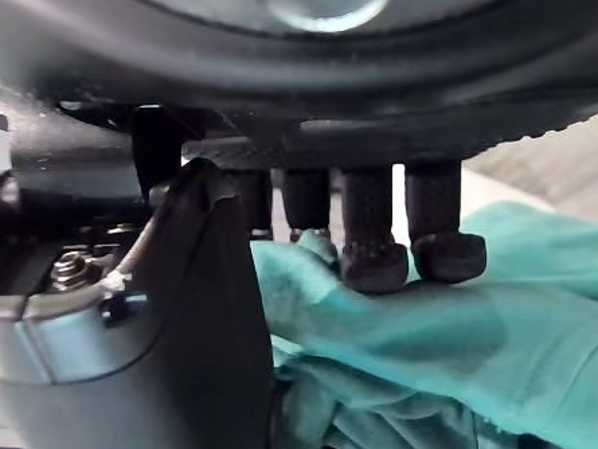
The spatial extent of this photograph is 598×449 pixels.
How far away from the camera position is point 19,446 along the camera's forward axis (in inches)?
16.49

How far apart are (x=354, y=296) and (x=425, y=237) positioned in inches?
1.25

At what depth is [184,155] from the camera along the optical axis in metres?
0.081

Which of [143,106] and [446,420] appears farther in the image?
[446,420]

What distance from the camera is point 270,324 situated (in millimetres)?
115

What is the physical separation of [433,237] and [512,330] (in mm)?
33

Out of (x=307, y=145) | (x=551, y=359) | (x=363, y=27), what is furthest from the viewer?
(x=551, y=359)

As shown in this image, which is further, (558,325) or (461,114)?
(558,325)

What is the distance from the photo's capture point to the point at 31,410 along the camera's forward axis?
54 millimetres

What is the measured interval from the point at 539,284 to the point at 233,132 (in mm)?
101

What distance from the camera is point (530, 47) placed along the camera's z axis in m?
0.051

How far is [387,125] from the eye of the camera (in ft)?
0.235

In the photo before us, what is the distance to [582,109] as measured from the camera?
6.7 cm

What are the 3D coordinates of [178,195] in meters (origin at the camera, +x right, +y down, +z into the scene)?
(-0.018, -0.004, 0.061)

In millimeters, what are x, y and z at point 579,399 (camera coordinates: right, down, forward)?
(75, 47, 109)

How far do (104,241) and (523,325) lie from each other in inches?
4.12

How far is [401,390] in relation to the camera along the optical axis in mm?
114

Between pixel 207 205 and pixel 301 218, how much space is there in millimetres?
68

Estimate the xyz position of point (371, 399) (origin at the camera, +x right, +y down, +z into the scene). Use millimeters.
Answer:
(20, 49, 114)

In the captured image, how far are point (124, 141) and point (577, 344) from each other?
0.118 m

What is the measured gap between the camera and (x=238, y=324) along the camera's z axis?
0.078 metres

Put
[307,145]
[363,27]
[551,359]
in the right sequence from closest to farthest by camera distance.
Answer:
[363,27] < [307,145] < [551,359]

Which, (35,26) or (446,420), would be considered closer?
(35,26)
